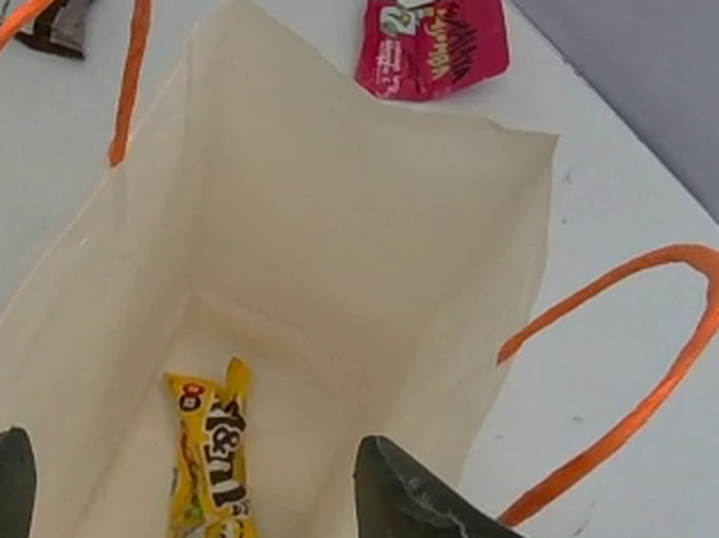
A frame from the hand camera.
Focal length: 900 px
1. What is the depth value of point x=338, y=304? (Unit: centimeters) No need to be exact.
41cm
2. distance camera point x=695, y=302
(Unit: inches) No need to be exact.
24in
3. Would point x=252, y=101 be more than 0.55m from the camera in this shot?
Nope
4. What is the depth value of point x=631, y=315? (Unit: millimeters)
588mm
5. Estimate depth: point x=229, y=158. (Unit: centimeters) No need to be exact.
34cm
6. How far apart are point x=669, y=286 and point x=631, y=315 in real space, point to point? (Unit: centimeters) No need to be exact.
4cm
